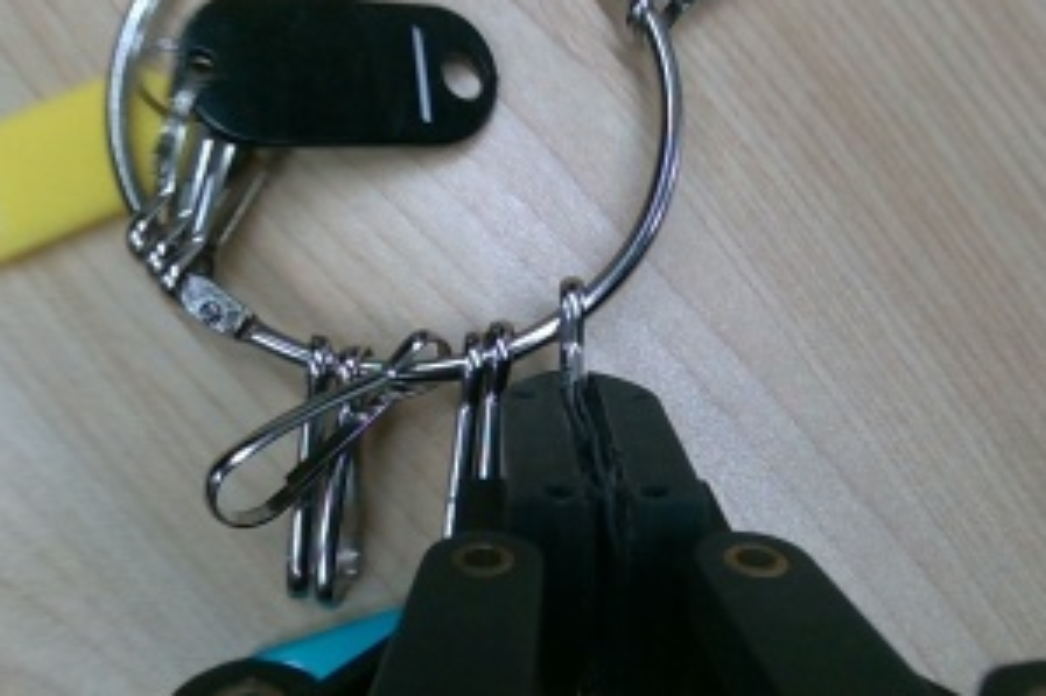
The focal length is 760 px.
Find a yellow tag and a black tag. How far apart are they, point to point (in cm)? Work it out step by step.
Yellow tag: pixel (8, 187), depth ≈ 11.7 cm
Black tag: pixel (323, 68), depth ≈ 11.5 cm
Difference across the image ≈ 5.3 cm
Depth difference = 11.7 − 11.5 = 0.2 cm
Distance = √(difference across the image² + depth difference²) = √(5.3² + 0.2²) = 5.3 cm
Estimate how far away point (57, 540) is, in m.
0.12
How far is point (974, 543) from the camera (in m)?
0.12
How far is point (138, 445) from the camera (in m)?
0.12
